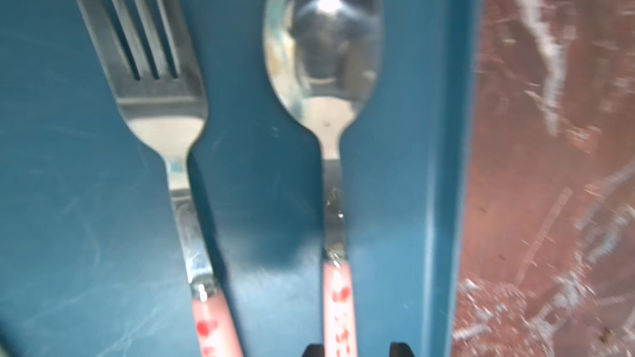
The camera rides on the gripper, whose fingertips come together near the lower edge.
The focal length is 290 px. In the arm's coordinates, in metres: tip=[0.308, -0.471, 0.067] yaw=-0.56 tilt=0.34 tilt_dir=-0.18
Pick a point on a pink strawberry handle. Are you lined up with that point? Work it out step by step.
Pink strawberry handle: pixel (340, 305)
Spot straight below the gripper: (338, 305)
Gap right in the picture ≈ 0.001 m
Gap up in the picture ≈ 0.000 m
Picture right, in the arm's axes = (cos(yaw), sin(yaw)) = (cos(-0.56), sin(-0.56)) = (0.847, -0.531)
Picture up, in the arm's axes = (-sin(yaw), cos(yaw)) = (0.531, 0.847)
Move = gap right * picture right + gap up * picture up = 0.001 * (0.847, -0.531) + 0.000 * (0.531, 0.847) = (0.001, -0.001) m
Goal = tip + move = (0.308, -0.471) + (0.001, -0.001) = (0.309, -0.472) m
Length of the move = sqrt(0.001^2 + (-0.001)^2) = 0.001 m
Lined up (within 0.02 m)? 0.001 < 0.02, so yes
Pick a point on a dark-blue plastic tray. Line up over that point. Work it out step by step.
Dark-blue plastic tray: pixel (34, 159)
Spot straight below the gripper: (338, 305)
Gap right in the picture ≈ -0.085 m
Gap up in the picture ≈ 0.060 m
Picture right, in the arm's axes = (cos(yaw), sin(yaw)) = (cos(-0.56), sin(-0.56)) = (0.847, -0.531)
Picture up, in the arm's axes = (-sin(yaw), cos(yaw)) = (0.531, 0.847)
Move = gap right * picture right + gap up * picture up = -0.085 * (0.847, -0.531) + 0.060 * (0.531, 0.847) = (-0.040, 0.096) m
Goal = tip + move = (0.308, -0.471) + (-0.040, 0.096) = (0.268, -0.375) m
Length of the move = sqrt((-0.040)^2 + 0.096^2) = 0.104 m
Lined up before moving (within 0.02 m)? 0.104 >= 0.02, so no
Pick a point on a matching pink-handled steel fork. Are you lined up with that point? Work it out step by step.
Matching pink-handled steel fork: pixel (181, 185)
Spot straight below the gripper: (338, 305)
Gap right in the picture ≈ -0.048 m
Gap up in the picture ≈ 0.050 m
Picture right, in the arm's axes = (cos(yaw), sin(yaw)) = (cos(-0.56), sin(-0.56)) = (0.847, -0.531)
Picture up, in the arm's axes = (-sin(yaw), cos(yaw)) = (0.531, 0.847)
Move = gap right * picture right + gap up * picture up = -0.048 * (0.847, -0.531) + 0.050 * (0.531, 0.847) = (-0.014, 0.068) m
Goal = tip + move = (0.308, -0.471) + (-0.014, 0.068) = (0.294, -0.403) m
Length of the move = sqrt((-0.014)^2 + 0.068^2) = 0.069 m
Lined up (within 0.02 m)? 0.069 >= 0.02, so no
